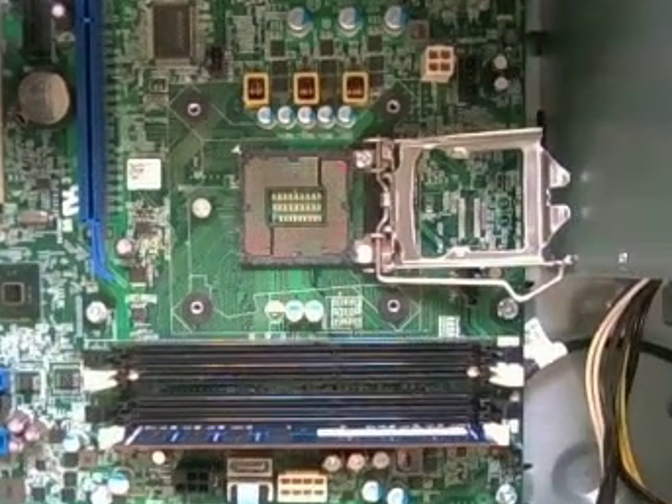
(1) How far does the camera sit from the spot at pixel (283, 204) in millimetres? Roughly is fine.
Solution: 297
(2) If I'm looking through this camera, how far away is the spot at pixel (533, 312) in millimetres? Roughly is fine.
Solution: 312
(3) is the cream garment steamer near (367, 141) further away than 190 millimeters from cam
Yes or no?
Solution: Cream garment steamer not visible
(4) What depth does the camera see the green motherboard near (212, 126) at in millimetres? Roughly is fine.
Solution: 297
